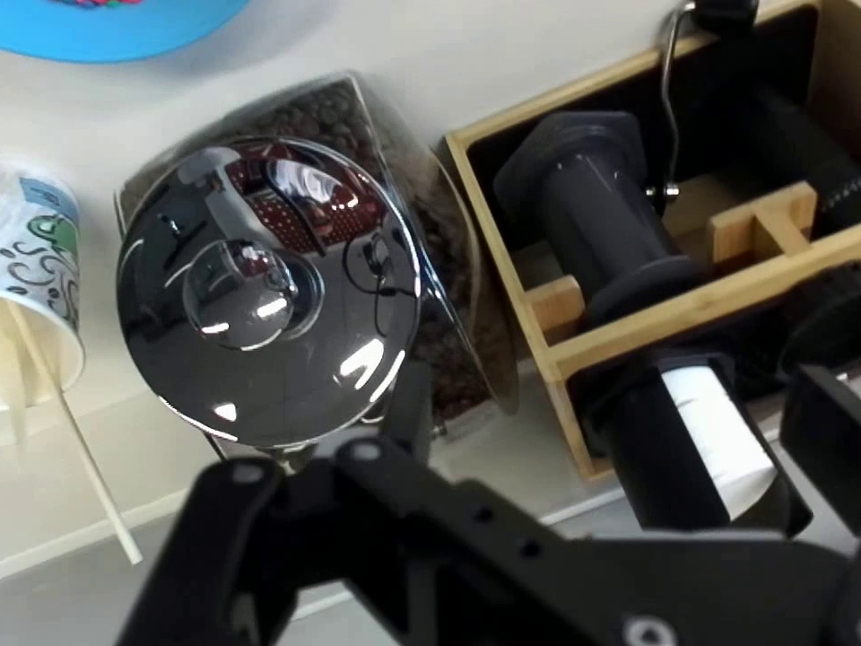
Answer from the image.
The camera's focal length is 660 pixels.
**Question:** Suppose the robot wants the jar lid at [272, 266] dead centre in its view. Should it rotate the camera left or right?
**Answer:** left

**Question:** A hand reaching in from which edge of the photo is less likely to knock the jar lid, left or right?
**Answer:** right

